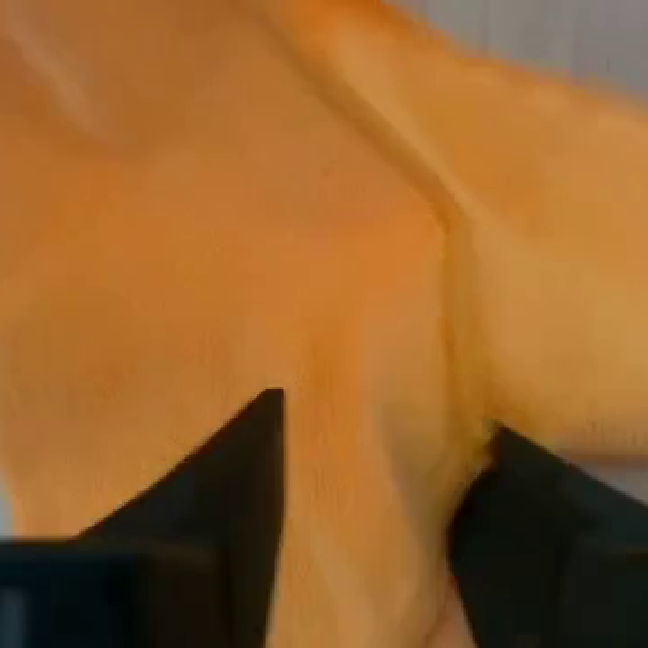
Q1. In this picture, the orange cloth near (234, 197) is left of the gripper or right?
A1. Left.

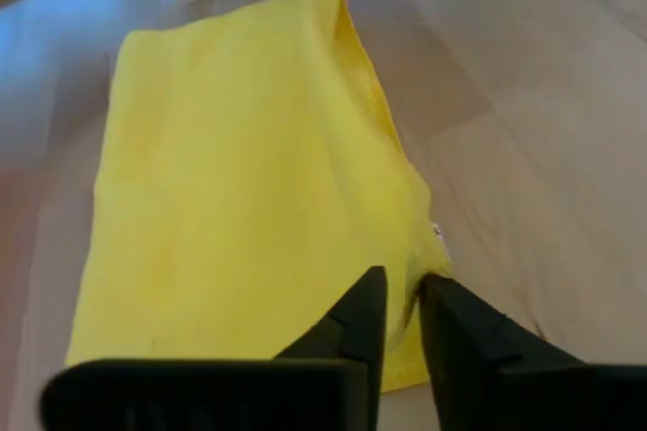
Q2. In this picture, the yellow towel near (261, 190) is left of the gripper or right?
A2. Left.

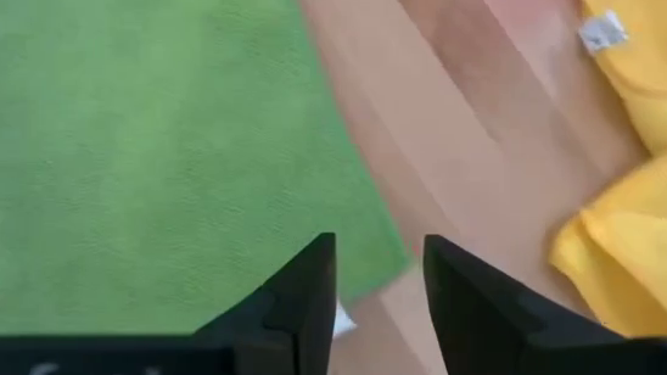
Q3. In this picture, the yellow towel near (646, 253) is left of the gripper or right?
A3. Right.

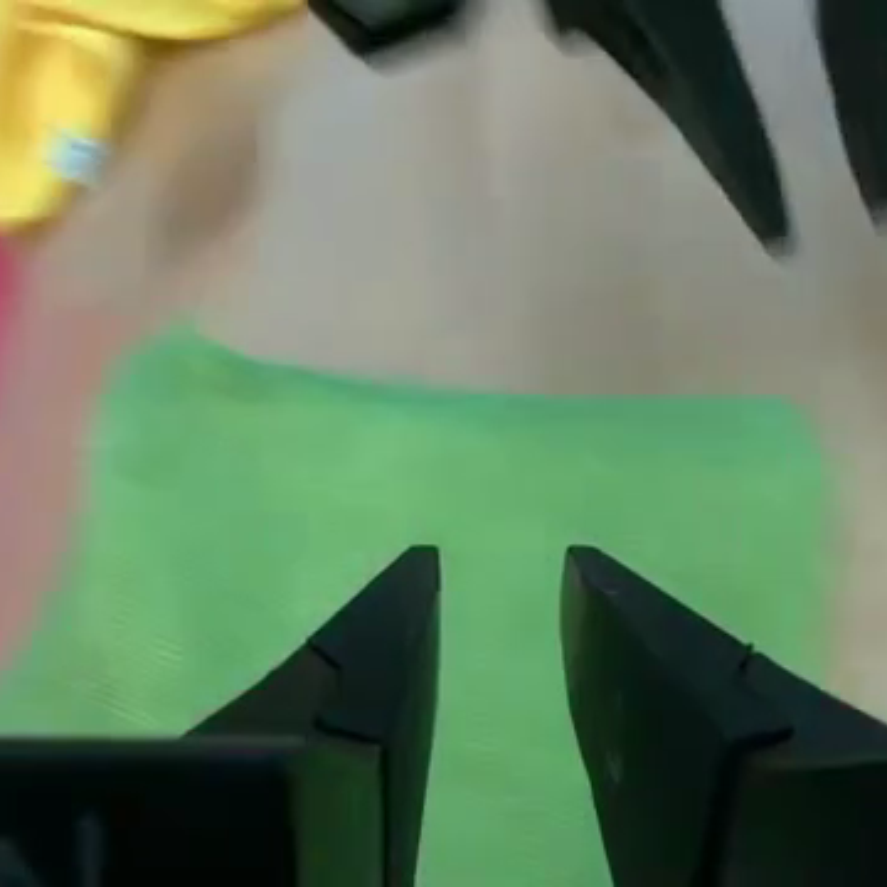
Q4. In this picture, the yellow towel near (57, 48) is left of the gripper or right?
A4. Left.

